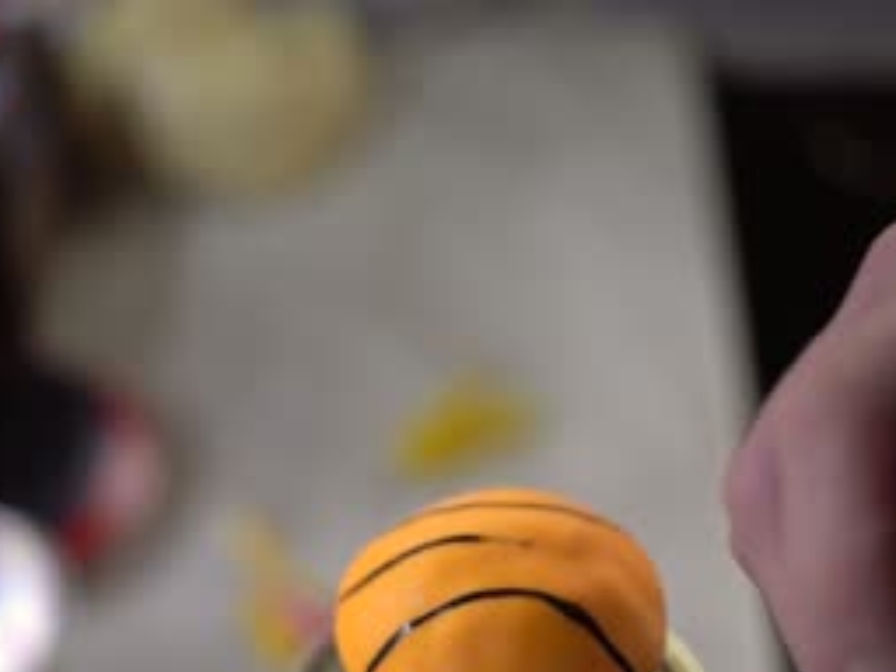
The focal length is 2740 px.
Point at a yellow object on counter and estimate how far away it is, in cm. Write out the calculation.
Location: (463, 428)
Edges: (397, 460), (530, 400)
Apparent size = √((530 - 397)² + (460 - 400)²) = 146 px
Actual size ≈ 4.6 cm
Distance = focal length × actual size / apparent size = 2740 × 4.6 / 146 = 86.3 cm
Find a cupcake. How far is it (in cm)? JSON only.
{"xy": [502, 642], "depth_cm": 52.1}
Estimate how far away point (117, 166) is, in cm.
99.7
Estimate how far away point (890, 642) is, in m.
0.47
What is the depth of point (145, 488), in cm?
86.6
